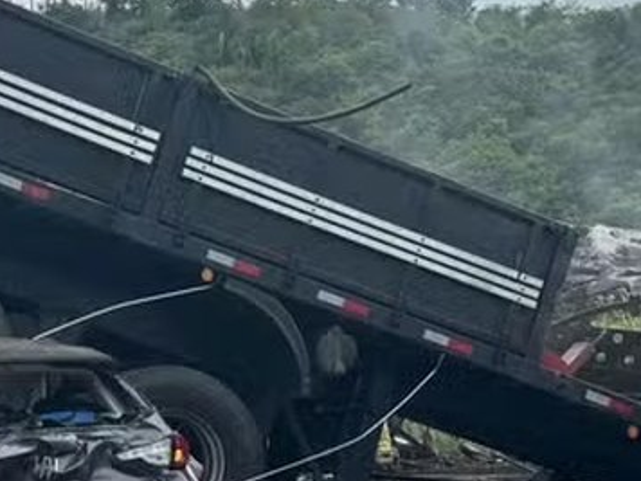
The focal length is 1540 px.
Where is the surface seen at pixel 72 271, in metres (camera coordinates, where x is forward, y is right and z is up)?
(8.55, -1.39, -0.17)

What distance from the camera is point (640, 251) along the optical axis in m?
11.4

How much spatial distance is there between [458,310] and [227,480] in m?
1.61

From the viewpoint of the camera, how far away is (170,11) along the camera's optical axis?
43.5 metres

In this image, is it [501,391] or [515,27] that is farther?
[515,27]

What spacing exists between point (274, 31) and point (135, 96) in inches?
1310

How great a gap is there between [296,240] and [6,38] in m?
1.90

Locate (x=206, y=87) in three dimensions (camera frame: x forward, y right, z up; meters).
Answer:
(8.16, -0.61, 0.81)

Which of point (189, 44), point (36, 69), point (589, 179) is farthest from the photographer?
point (189, 44)

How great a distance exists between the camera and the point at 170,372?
27.6ft

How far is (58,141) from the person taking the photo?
7938mm

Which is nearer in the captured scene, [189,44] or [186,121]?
[186,121]

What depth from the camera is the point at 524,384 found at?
8.94 m

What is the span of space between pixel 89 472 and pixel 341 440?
3.13m

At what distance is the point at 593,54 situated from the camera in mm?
36643

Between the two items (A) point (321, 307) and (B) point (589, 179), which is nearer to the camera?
(A) point (321, 307)

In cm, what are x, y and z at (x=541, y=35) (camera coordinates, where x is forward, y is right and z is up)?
(3778, 526, 494)

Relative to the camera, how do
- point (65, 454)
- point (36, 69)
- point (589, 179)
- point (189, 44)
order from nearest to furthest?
point (65, 454) < point (36, 69) < point (589, 179) < point (189, 44)

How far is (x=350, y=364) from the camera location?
28.9 ft

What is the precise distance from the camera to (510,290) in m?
8.84

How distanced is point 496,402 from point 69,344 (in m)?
2.90

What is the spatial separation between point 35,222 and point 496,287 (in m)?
2.62

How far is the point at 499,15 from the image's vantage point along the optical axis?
146 feet
